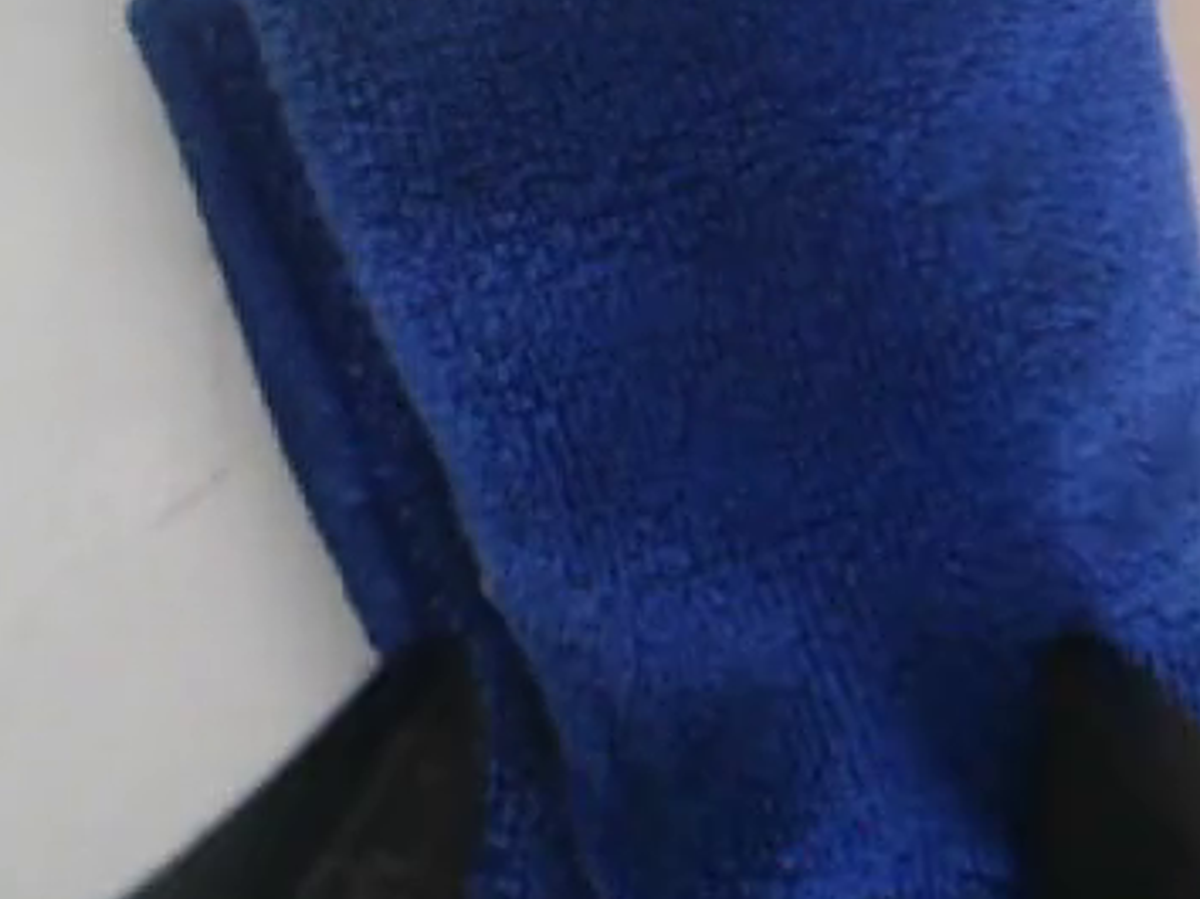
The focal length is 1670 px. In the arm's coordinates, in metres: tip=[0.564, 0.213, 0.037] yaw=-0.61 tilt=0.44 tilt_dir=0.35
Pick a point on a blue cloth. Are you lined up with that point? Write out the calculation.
Blue cloth: at (683, 140)
Spot straight below the gripper: (764, 756)
Offset right in the image ≈ -0.012 m
Offset up in the image ≈ 0.042 m
Image right, in the arm's axes = (cos(yaw), sin(yaw)) = (cos(-0.61), sin(-0.61)) = (0.820, -0.573)
Image up, in the arm's axes = (-sin(yaw), cos(yaw)) = (0.573, 0.820)
Move = offset right × image right + offset up × image up = -0.012 × (0.820, -0.573) + 0.042 × (0.573, 0.820) = (0.014, 0.041) m
Goal = tip + move = (0.564, 0.213) + (0.014, 0.041) = (0.578, 0.254) m
Distance to move = √(0.014² + 0.041²) = 0.043 m
Lined up (within 0.02 m)? 0.043 ≥ 0.02, so no
